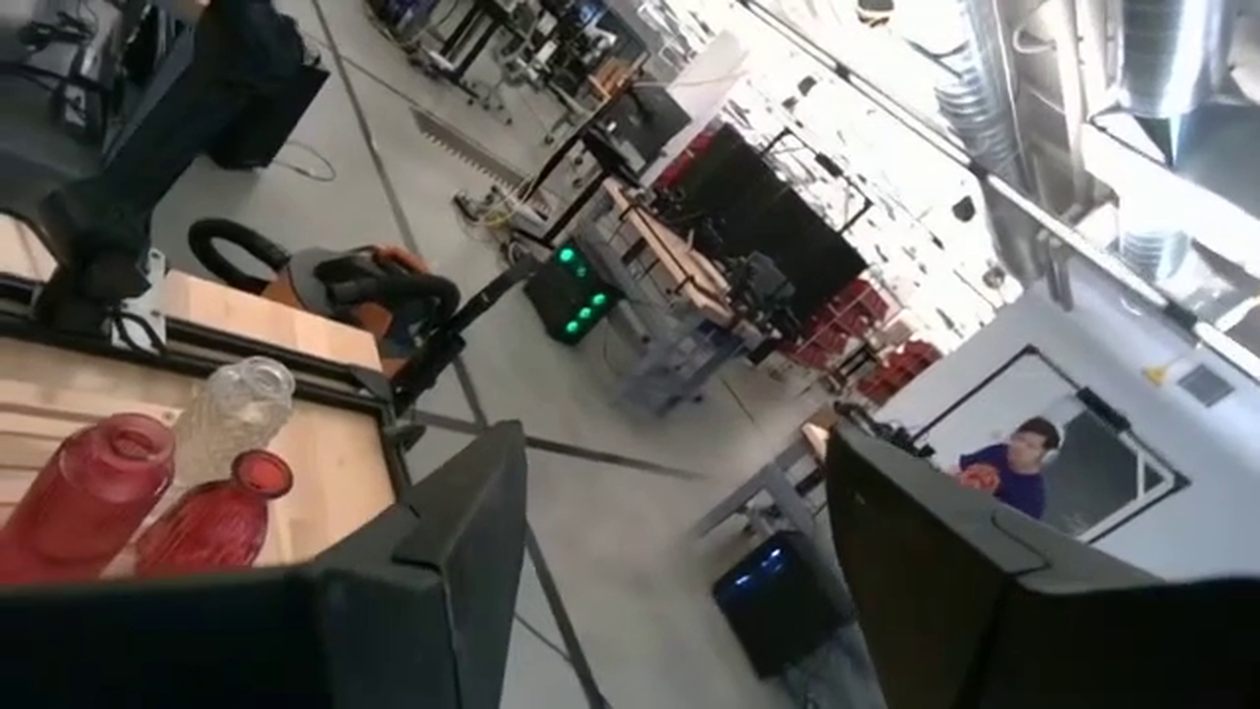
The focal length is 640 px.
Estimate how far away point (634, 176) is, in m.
3.96
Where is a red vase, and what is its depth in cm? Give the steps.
Location: (103, 481)
Edges: (41, 473), (128, 538)
Size in the image = sqrt((128 - 41)^2 + (538 - 473)^2) = 109 px
Real size ≈ 5.2 cm
Distance from the camera = focal length * real size / size in the image = 640 * 5.2 / 109 = 30.5 cm
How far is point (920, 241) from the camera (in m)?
3.99
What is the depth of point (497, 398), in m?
2.82
